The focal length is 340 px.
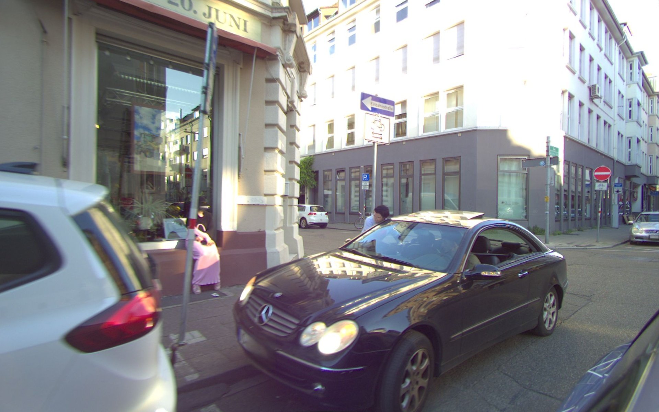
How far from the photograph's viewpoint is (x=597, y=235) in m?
16.3

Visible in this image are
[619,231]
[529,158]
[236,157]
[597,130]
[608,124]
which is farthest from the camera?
[608,124]

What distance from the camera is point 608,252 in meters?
10.7

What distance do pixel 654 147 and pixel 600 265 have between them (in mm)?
45566

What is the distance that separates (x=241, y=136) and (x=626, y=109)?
120 ft

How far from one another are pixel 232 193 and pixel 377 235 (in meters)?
2.68

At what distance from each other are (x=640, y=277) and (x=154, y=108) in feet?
31.6

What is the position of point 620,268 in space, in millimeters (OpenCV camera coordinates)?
(6737, 1460, 7761)

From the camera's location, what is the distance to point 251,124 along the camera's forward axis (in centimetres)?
603

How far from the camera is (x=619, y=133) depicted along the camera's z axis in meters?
26.6

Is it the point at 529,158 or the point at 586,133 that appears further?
the point at 586,133

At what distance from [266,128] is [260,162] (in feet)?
1.96

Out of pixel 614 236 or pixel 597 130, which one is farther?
pixel 597 130

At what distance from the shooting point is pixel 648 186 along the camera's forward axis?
1491 inches

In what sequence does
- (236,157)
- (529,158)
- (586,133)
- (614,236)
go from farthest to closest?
(586,133), (614,236), (529,158), (236,157)

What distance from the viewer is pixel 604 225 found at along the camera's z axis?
23.9 m

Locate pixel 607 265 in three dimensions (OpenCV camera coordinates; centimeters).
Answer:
(679, 146, 820)

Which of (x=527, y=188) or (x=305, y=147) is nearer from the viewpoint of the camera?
(x=527, y=188)

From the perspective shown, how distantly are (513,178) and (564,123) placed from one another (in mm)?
4675

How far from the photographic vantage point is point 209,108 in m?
3.69

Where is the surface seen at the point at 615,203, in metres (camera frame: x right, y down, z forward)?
(20.36, 0.08, 23.88)

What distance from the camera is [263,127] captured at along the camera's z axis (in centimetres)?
617

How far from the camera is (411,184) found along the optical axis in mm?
20792
